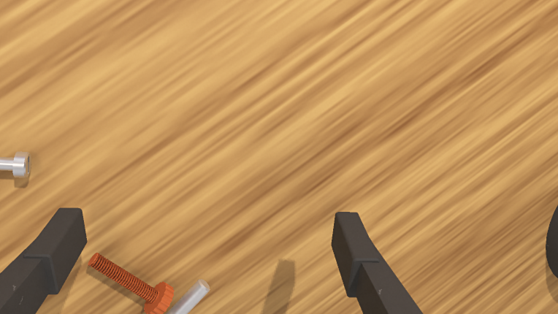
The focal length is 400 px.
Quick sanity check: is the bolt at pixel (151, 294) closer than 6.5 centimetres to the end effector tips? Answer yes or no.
yes
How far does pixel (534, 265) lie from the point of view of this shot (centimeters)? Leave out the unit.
24.3
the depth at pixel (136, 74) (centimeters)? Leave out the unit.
15.3
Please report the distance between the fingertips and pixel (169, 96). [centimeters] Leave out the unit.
5.4
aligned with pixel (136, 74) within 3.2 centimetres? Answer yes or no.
no
